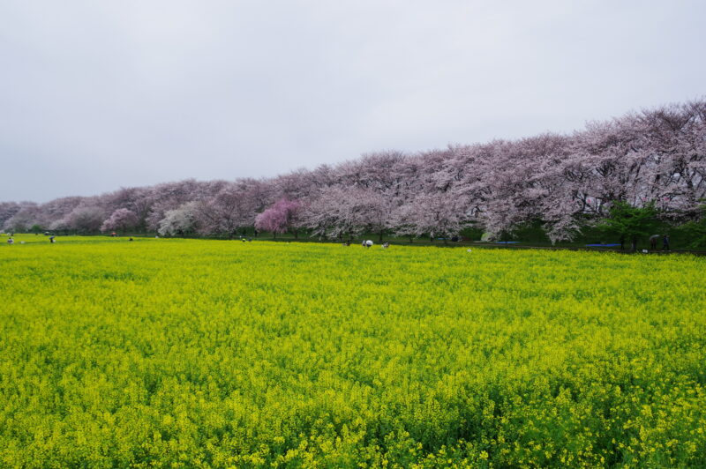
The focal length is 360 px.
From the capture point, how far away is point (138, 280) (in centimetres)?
1850

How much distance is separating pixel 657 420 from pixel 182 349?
856cm

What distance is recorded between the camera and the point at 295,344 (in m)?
8.29

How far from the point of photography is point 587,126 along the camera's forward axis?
48.3 metres

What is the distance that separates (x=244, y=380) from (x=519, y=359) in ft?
17.6

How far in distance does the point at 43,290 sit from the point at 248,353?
1330 cm

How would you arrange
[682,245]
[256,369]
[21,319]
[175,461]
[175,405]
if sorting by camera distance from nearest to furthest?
[175,461], [175,405], [256,369], [21,319], [682,245]

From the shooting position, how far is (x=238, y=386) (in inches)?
247

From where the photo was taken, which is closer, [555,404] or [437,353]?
[555,404]

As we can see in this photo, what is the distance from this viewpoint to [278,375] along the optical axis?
6.62 meters

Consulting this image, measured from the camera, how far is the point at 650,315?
10750mm

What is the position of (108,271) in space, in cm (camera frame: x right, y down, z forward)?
(-1428, 214, 2125)

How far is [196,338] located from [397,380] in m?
5.35

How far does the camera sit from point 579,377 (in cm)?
651

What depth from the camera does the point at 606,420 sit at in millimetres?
5148

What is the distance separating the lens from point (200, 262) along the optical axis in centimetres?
2689

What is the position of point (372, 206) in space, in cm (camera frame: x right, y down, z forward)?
(331, -464, 6062)

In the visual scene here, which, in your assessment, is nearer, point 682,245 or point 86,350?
point 86,350

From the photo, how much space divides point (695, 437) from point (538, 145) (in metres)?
54.1

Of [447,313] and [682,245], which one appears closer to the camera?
[447,313]

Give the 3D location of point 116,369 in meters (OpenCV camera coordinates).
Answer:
(-4.51, 2.58, 6.91)

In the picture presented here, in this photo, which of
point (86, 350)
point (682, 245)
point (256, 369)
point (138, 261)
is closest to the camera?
point (256, 369)

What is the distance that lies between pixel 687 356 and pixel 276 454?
26.9 ft
